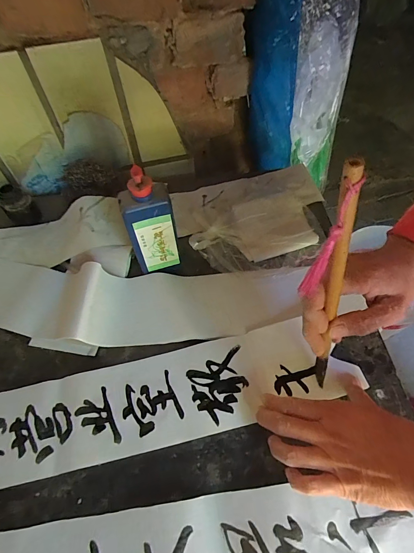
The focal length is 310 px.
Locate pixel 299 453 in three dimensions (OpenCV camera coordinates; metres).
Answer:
(0.081, 0.156, 0.273)

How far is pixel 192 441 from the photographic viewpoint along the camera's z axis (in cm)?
32.4

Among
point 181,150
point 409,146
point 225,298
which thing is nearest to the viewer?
point 225,298

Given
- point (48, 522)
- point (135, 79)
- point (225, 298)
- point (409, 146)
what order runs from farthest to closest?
1. point (409, 146)
2. point (135, 79)
3. point (225, 298)
4. point (48, 522)

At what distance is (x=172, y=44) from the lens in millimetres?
472

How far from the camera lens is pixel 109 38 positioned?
17.32 inches

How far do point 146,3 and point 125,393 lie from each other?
1.692 feet

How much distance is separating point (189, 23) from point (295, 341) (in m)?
0.48

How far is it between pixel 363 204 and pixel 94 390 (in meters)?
1.19

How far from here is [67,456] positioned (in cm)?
31.7

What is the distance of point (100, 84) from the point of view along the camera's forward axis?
46.4 cm

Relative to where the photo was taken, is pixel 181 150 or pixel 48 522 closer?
pixel 48 522

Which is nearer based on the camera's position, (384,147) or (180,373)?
(180,373)

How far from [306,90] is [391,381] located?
46.8 centimetres

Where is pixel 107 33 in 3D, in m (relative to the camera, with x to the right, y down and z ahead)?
(-0.140, -0.341, 0.437)

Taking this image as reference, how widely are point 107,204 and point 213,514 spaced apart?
414 millimetres

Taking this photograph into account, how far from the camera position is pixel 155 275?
0.42 m

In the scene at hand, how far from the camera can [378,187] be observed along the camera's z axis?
1.23 meters

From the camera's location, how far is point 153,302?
407mm

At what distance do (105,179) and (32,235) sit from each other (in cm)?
14.2

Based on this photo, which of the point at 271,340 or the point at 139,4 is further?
the point at 139,4

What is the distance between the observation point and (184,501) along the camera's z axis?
0.949 feet

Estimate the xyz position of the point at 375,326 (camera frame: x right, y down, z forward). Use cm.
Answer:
(13.9, 4.1, 25.7)
